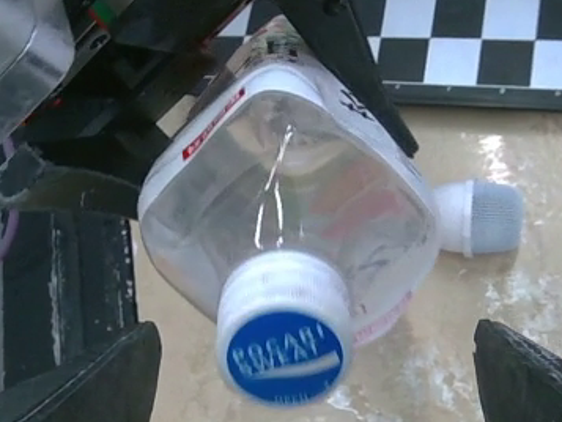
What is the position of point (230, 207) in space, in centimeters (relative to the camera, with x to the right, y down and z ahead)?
(-1.3, -0.1, 16.5)

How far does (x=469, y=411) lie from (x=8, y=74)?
336 millimetres

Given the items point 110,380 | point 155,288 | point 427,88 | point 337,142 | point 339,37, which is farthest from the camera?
point 155,288

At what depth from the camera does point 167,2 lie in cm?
17.5

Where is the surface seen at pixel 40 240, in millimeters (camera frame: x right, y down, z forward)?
(-190, 24, 502)

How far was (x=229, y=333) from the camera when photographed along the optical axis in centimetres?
12.6

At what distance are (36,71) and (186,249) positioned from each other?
64 millimetres

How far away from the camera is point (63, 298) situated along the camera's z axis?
1.572 ft

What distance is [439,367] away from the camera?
1.263 ft

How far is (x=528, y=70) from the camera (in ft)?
1.344

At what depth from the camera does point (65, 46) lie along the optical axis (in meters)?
0.127

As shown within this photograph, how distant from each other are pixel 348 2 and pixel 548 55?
0.269m

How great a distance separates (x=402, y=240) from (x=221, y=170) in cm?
5.4

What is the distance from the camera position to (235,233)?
16.2 centimetres

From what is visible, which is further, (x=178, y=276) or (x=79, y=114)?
(x=79, y=114)

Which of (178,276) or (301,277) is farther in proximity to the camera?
(178,276)

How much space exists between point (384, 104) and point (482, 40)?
241 millimetres

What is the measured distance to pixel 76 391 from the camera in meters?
0.100

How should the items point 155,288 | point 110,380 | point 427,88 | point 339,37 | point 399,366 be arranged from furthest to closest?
point 155,288 → point 427,88 → point 399,366 → point 339,37 → point 110,380

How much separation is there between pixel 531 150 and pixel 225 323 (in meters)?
0.344

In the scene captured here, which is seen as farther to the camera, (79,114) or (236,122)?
(79,114)

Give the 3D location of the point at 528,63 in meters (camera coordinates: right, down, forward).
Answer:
(0.165, -0.098, 0.411)

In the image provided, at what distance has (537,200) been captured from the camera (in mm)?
400
